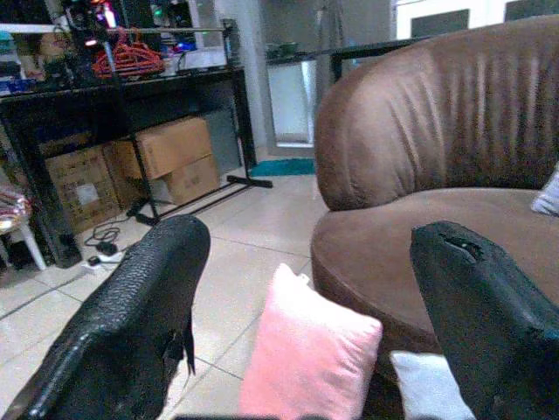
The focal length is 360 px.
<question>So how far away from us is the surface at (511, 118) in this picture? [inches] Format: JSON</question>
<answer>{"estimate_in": 31.0}</answer>
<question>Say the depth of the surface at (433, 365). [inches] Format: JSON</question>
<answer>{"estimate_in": 16.4}</answer>
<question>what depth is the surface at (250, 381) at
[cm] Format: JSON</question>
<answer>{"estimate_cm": 66.9}</answer>
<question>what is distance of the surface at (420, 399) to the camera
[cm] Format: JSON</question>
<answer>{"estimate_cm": 40.9}</answer>
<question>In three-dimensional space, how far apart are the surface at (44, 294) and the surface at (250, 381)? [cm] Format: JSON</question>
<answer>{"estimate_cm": 103.6}</answer>
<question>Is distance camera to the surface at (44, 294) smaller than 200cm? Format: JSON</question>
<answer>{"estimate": true}</answer>
